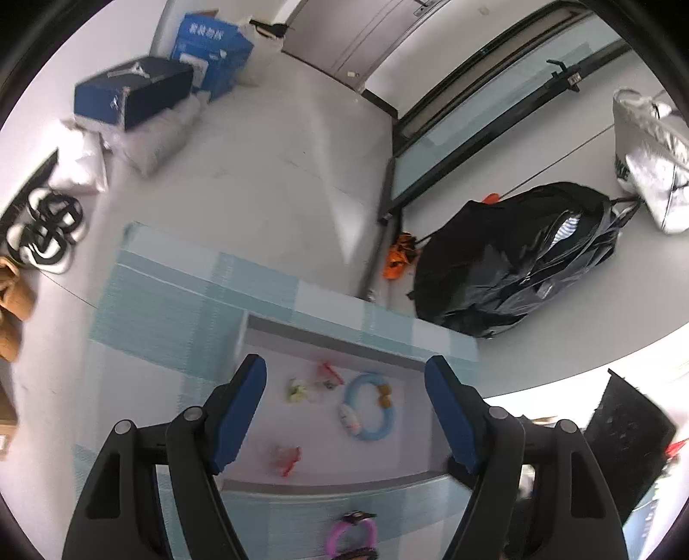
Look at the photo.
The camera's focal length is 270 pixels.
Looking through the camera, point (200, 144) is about 72 centimeters away.
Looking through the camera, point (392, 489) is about 14 centimeters away.
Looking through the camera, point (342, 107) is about 143 centimeters away.
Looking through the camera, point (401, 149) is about 129 centimeters away.
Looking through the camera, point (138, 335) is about 14 centimeters away.
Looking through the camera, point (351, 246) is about 94 centimeters away.
